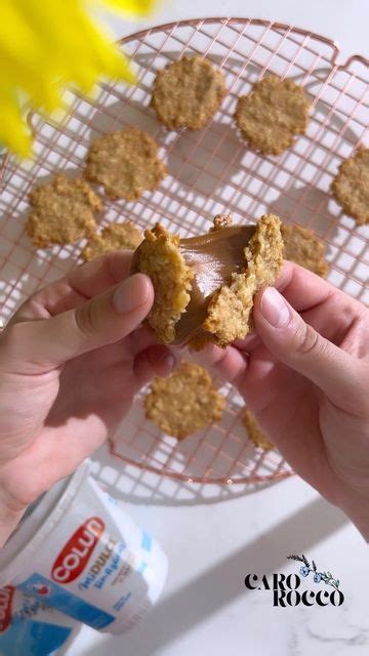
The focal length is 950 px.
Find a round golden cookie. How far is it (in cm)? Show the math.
Pixel: (183, 401)
Endpoints: (147, 416), (215, 388)
Span in the image = sqrt((215 - 147)^2 + (416 - 388)^2) = 74 px
Real span: about 5.3 cm
Distance from the camera = focal length * real span / span in the image = 950 * 5.3 / 74 = 68.0 cm
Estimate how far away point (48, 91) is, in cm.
28.5
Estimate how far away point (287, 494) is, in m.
0.681
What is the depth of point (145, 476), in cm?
68.2
